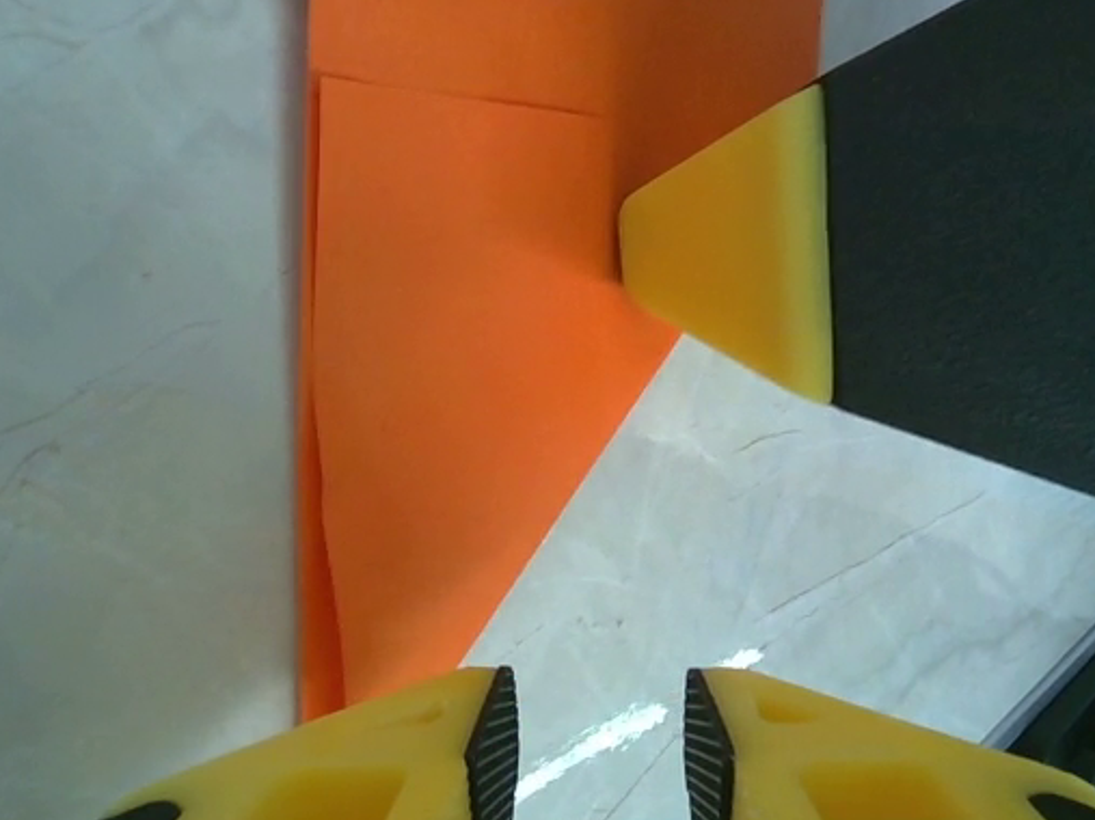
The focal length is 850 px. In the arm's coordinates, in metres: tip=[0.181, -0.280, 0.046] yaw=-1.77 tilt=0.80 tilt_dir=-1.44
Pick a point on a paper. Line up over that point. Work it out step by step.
Paper: pixel (465, 346)
Spot straight below the gripper: (437, 615)
Offset right in the picture ≈ 0.005 m
Offset up in the picture ≈ 0.037 m
Picture right, in the arm's axes = (cos(yaw), sin(yaw)) = (cos(-1.77), sin(-1.77)) = (-0.198, -0.980)
Picture up, in the arm's axes = (-sin(yaw), cos(yaw)) = (0.980, -0.198)
Move = offset right · picture right + offset up · picture up = 0.005 · (-0.198, -0.980) + 0.037 · (0.980, -0.198) = (0.035, -0.012) m
New position = tip + move = (0.181, -0.280) + (0.035, -0.012) = (0.216, -0.292) m
Length of the move = √(0.035² + (-0.012)²) = 0.037 m
Lined up before moving (within 0.02 m)? 0.037 ≥ 0.02, so no
